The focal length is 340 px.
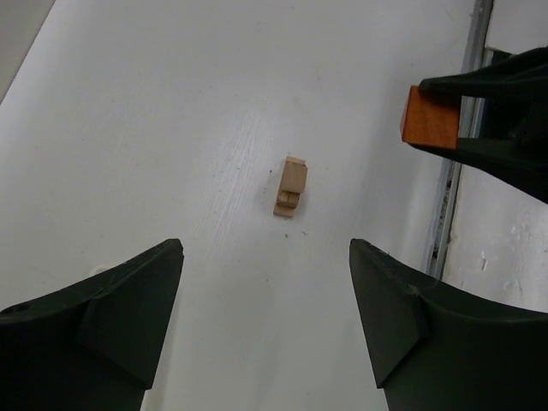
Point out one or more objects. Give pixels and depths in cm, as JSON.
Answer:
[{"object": "metal rail", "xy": [467, 110], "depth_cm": 55.3}]

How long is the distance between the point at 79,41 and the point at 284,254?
486mm

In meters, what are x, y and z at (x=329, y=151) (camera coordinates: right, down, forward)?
(0.083, -0.093, 0.529)

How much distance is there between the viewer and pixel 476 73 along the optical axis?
0.194 m

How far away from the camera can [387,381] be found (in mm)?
100

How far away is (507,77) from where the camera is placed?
0.189 m

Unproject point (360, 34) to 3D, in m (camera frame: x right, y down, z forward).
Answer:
(0.144, -0.303, 0.574)

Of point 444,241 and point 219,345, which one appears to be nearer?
point 219,345

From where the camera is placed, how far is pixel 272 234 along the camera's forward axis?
19.64 inches

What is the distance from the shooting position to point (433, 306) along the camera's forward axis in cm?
7.3

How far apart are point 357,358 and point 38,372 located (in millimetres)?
470

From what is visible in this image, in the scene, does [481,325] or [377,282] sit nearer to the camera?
[481,325]

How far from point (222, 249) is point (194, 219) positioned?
6.1 cm

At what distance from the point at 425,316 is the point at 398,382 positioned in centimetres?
2.9

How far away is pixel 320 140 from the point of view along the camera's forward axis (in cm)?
53.2

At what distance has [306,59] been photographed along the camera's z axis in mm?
559

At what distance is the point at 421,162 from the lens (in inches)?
20.95

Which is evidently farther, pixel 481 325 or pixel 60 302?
pixel 60 302
